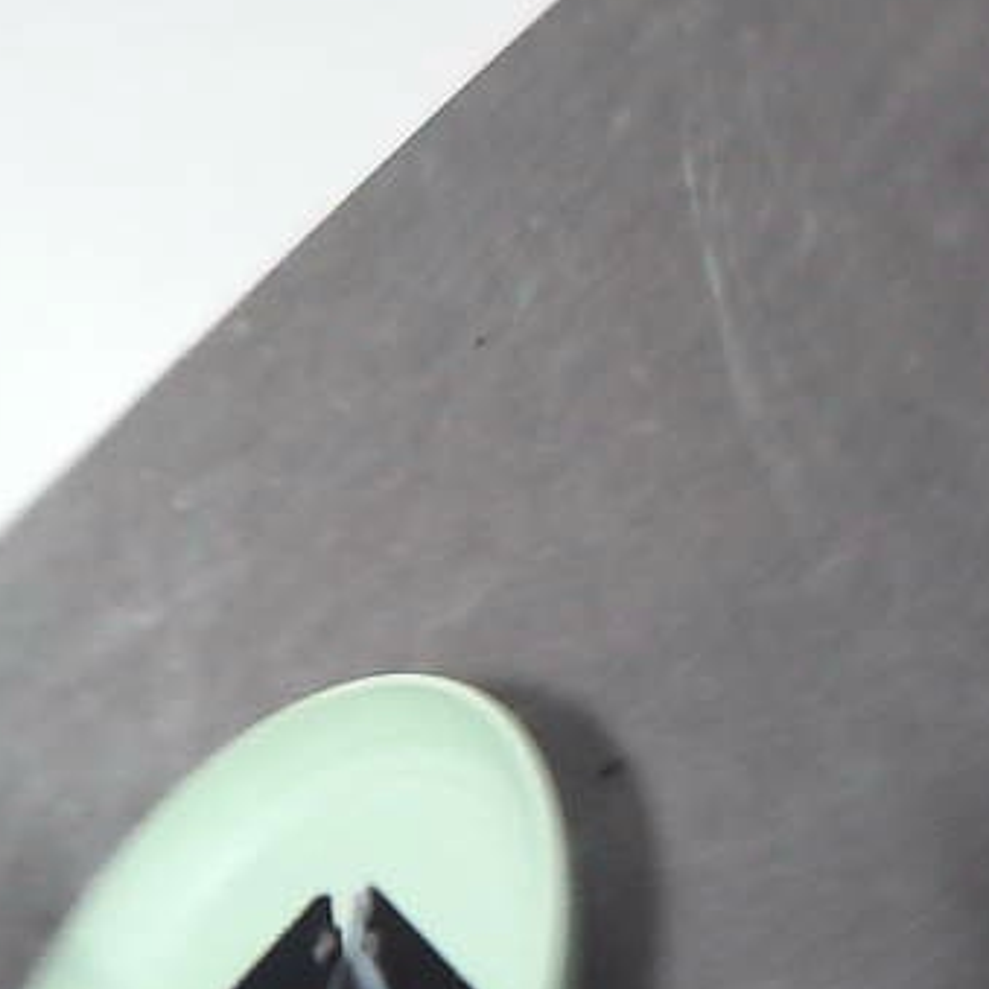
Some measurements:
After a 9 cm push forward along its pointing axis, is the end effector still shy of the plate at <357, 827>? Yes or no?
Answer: Yes.
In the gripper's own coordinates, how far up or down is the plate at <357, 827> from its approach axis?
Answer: 9.3 cm down.
